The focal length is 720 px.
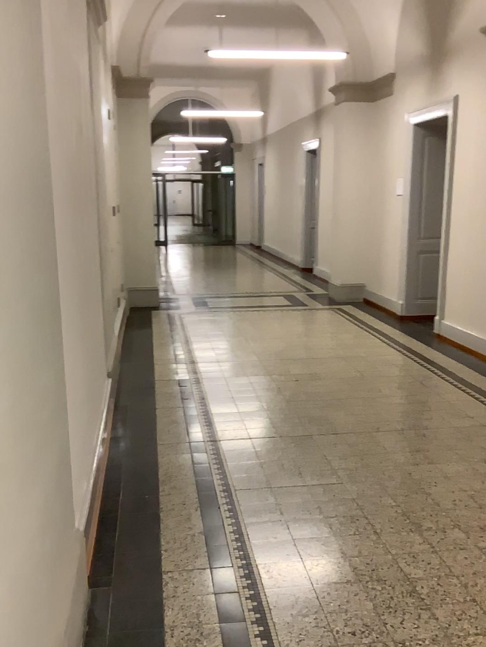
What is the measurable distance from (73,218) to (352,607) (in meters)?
1.96

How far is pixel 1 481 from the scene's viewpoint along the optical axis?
4.86 ft

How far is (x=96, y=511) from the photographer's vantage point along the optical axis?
356cm

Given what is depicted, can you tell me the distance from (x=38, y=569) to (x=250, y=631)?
0.97m

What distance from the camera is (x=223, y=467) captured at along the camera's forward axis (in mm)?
4133

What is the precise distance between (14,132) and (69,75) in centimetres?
139

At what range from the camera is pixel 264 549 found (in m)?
3.18

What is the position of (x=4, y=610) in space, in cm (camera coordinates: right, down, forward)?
(-47, 57, 142)

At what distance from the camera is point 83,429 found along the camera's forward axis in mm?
3059

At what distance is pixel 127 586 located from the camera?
2.87 metres

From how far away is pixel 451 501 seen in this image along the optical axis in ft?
11.9

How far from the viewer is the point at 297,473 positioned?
4.03 meters

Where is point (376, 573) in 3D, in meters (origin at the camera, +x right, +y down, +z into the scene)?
(0.55, 1.04, 2.96)

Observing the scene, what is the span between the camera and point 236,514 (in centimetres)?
352

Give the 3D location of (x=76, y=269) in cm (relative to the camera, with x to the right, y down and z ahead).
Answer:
(-73, -24, 320)

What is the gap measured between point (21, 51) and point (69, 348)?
4.13 ft
